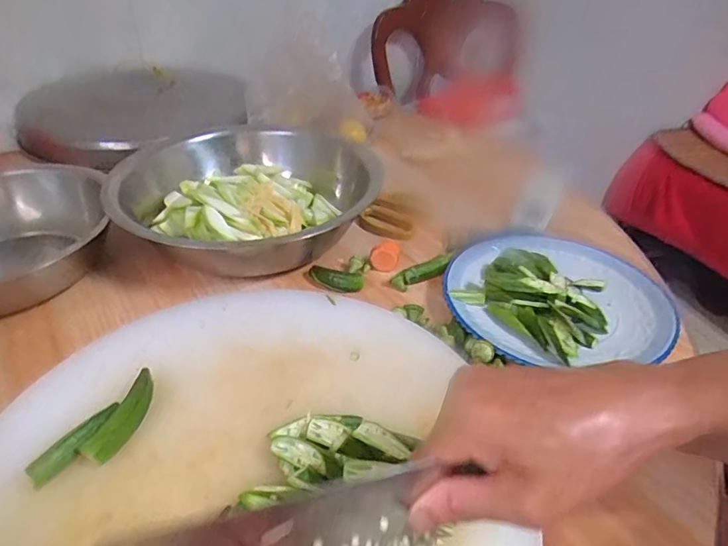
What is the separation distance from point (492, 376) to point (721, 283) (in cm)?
158.6

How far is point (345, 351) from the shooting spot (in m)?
0.465

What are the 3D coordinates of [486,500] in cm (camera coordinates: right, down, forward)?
(6.0, 11.2, 24.4)

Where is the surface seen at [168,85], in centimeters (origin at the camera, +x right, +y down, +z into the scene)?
(-38.9, -37.3, 98.2)

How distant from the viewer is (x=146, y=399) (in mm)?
414

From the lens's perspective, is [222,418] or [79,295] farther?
[79,295]

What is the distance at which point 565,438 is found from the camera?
23.5 cm

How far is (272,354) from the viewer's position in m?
0.466

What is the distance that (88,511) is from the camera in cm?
34.1

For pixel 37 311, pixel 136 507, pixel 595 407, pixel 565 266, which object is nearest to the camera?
pixel 595 407

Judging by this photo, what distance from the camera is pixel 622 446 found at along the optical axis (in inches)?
9.38

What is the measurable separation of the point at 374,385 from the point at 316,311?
0.109m

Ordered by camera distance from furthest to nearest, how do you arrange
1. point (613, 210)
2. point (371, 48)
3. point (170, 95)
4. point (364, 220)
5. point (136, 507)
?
point (613, 210), point (371, 48), point (170, 95), point (364, 220), point (136, 507)

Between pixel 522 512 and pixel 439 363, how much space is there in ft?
0.730

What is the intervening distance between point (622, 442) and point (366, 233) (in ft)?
1.611

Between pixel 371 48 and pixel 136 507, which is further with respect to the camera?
pixel 371 48

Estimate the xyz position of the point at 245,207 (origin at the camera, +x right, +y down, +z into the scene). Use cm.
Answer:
(-14.1, -7.8, 58.8)

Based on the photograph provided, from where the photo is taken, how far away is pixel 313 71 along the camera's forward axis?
83.1 centimetres

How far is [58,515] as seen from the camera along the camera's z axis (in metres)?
0.335

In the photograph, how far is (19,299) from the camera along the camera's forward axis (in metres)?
0.532

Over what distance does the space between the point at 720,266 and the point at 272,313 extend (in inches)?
59.13

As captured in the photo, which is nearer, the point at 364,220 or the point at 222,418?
the point at 222,418

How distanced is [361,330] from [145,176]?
350 millimetres
